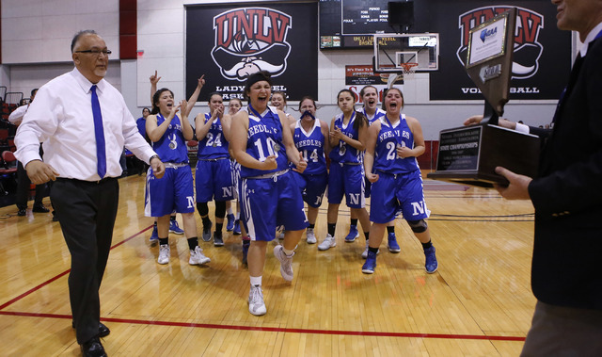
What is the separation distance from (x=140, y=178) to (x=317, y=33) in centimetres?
801

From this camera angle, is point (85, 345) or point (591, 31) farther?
point (85, 345)

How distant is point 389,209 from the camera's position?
4285mm

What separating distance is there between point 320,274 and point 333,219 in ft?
3.89

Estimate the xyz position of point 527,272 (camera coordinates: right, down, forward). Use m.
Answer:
(2.33, 0.97, 4.31)

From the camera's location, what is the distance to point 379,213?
4285mm

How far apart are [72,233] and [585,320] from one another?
2.69 m

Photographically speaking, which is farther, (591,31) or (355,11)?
(355,11)

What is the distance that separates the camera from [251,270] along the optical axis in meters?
3.58

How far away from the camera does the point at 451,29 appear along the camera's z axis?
1487 centimetres

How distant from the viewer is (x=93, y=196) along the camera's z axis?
274 cm

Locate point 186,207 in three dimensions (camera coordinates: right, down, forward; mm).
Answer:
(-1265, 323, 4633)

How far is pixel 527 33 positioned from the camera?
48.8 ft

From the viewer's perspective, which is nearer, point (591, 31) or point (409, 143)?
point (591, 31)

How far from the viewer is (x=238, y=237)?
607 cm

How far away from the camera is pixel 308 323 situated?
10.5 feet

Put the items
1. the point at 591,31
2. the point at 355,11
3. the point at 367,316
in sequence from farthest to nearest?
the point at 355,11 > the point at 367,316 > the point at 591,31

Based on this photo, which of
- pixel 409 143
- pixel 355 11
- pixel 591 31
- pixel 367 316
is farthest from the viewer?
pixel 355 11

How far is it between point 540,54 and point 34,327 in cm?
1666

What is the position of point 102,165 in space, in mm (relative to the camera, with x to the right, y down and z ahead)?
(-1291, -85, 2717)

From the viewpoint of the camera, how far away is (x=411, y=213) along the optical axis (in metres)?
4.19

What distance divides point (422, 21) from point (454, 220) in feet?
32.1

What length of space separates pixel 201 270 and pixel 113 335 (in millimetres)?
1575
